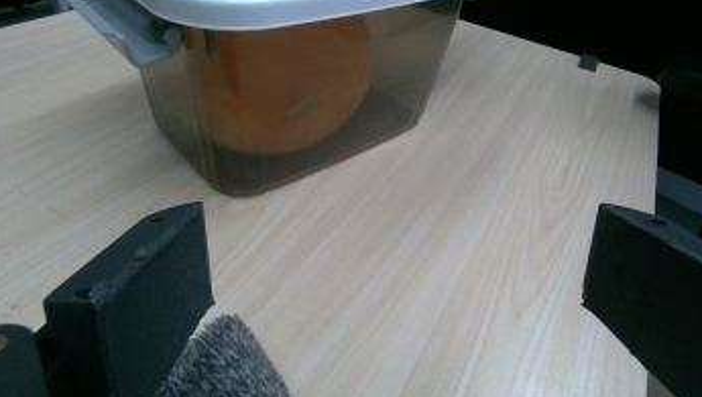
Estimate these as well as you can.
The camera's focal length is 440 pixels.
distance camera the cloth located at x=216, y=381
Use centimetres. It's 17.6 centimeters away.
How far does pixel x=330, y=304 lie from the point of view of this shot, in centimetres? 23.8 centimeters.
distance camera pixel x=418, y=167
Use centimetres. Roughly 33.7 centimeters from the viewpoint.
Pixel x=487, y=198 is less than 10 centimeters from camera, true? no
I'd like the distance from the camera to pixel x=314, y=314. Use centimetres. Roughly 23.3 centimeters.
